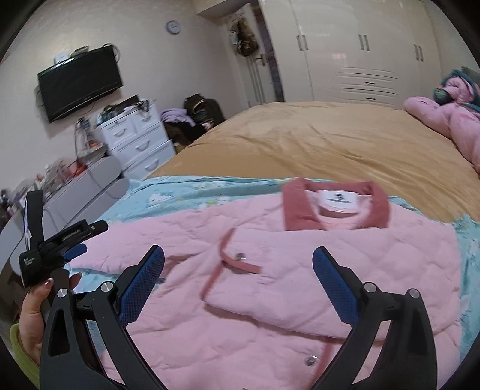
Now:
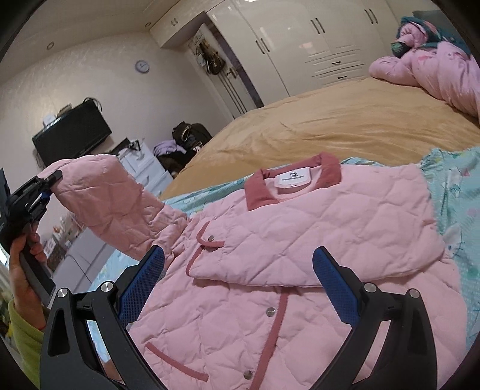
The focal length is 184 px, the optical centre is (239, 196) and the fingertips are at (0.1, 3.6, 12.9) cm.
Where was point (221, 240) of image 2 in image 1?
[255, 264]
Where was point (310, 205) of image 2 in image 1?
[366, 245]
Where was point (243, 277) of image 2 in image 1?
[287, 322]
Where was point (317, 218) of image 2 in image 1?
[374, 265]
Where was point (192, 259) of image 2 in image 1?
[211, 278]
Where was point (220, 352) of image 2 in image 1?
out of view
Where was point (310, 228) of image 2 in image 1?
[369, 275]
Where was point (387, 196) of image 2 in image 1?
[435, 257]
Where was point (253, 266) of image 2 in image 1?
[305, 313]
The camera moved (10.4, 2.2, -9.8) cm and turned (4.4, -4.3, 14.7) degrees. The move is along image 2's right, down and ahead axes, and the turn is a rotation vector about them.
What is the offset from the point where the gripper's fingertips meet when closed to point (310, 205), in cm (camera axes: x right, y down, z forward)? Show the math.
In image 1: (366, 245)
Lens distortion: too large to triangulate
Depth ≈ 27.8 cm
Right of the camera ≈ 11.5 cm
Down from the camera ≈ 1.4 cm
Offset = (right, down, depth) - fingertips = (11.5, 1.4, 27.8) - (0.1, 3.6, 12.9) = (11.4, -2.2, 14.9) cm
Is that point where the fingertips would close? no
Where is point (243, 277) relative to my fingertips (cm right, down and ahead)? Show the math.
In image 1: (287, 322)
Lens distortion: too large to triangulate
Depth ≈ 25.8 cm
Right of the camera ≈ 0.6 cm
Down from the camera ≈ 12.2 cm
Offset = (right, down, depth) - fingertips = (0.6, 12.2, 25.8) - (0.1, 3.6, 12.9) = (0.5, 8.6, 12.9) cm
Is that point where the fingertips would close? no
